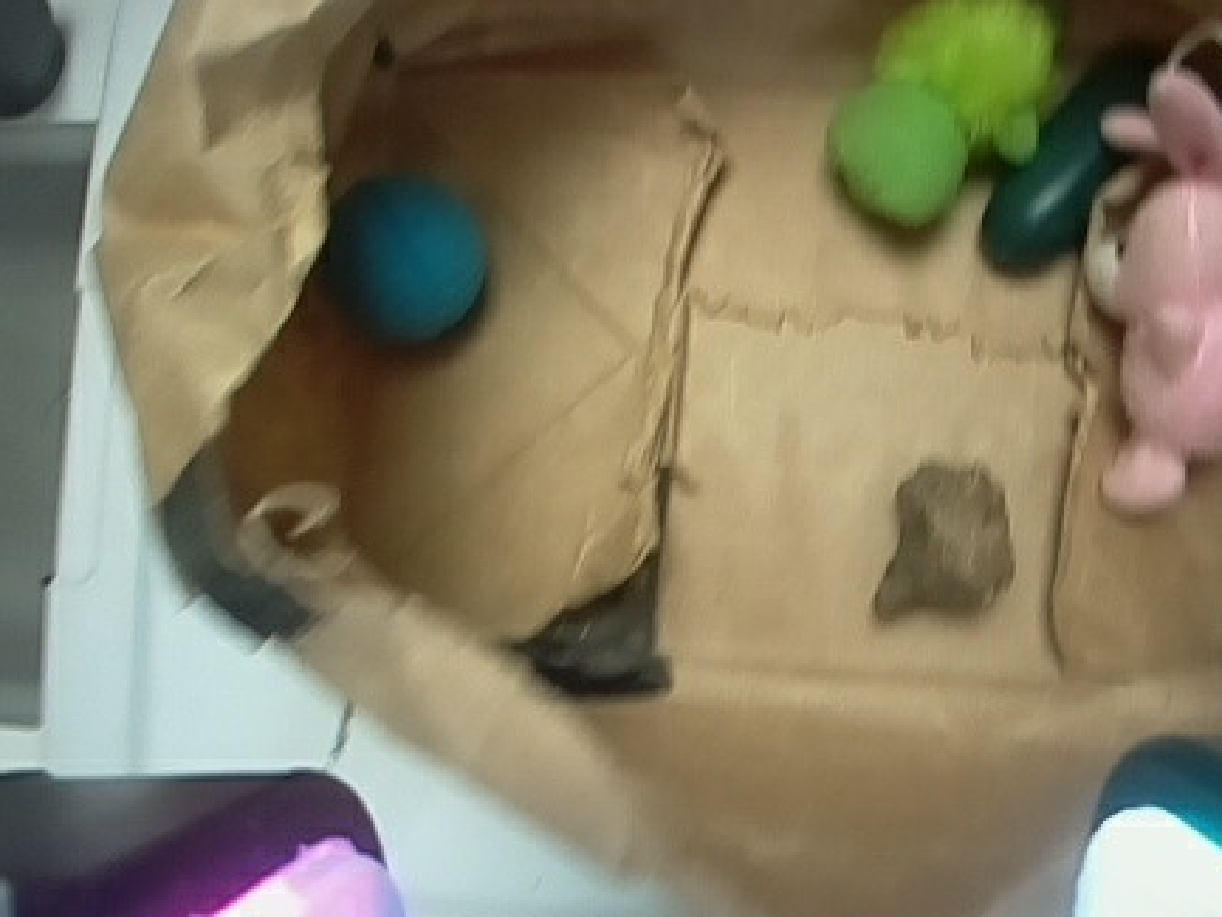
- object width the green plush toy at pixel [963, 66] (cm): 3.9
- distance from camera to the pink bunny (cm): 20.6
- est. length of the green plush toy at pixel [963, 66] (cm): 6.2
